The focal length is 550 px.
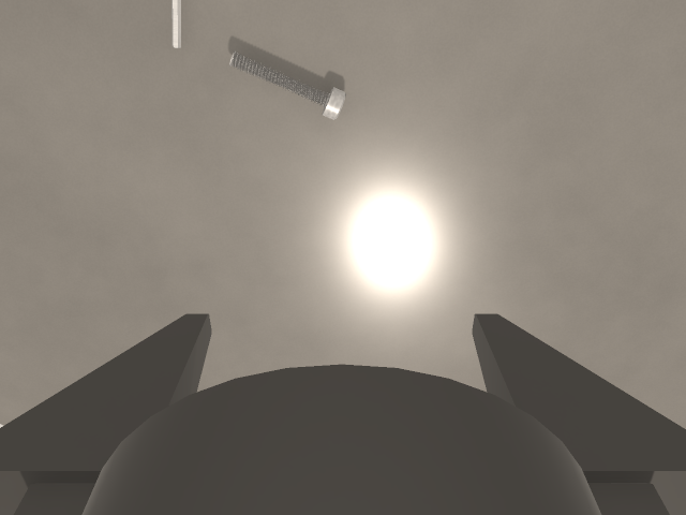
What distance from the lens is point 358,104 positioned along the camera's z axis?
219mm

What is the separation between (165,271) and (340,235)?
0.086 metres

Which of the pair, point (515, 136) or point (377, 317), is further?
point (377, 317)

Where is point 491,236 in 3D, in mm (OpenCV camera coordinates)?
(68, -10, 250)

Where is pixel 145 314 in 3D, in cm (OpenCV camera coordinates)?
(-10.0, 2.9, 27.6)

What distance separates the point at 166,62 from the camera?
0.212 metres

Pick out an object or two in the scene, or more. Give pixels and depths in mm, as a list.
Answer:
- bolt [299, 88]: 208 mm

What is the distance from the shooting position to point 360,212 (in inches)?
9.62

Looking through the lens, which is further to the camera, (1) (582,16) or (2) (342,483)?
(1) (582,16)

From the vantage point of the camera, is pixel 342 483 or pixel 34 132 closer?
pixel 342 483

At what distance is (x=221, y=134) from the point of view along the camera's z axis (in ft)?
0.743

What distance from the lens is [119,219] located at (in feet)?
0.812

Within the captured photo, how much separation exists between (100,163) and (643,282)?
254 millimetres

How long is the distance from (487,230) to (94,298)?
0.630ft

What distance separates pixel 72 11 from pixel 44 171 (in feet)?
0.228

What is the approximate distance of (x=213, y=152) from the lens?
231 millimetres

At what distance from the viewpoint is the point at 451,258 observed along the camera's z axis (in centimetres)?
25.6

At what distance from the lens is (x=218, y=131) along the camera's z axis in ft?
0.741
